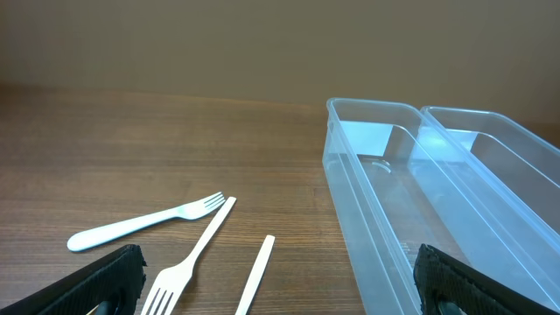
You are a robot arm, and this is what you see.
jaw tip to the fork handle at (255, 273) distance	195mm
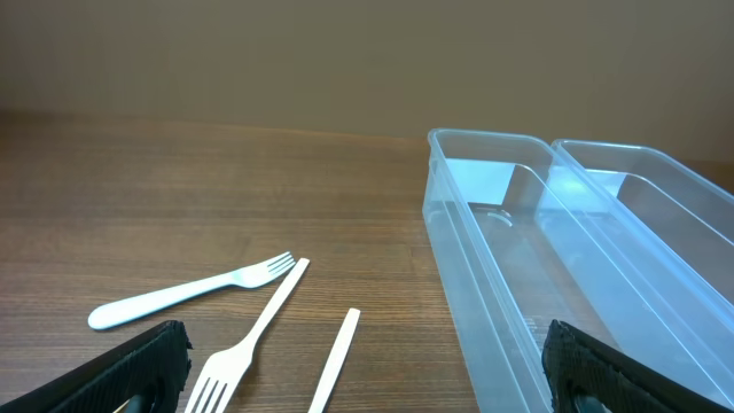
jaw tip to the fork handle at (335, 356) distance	196mm
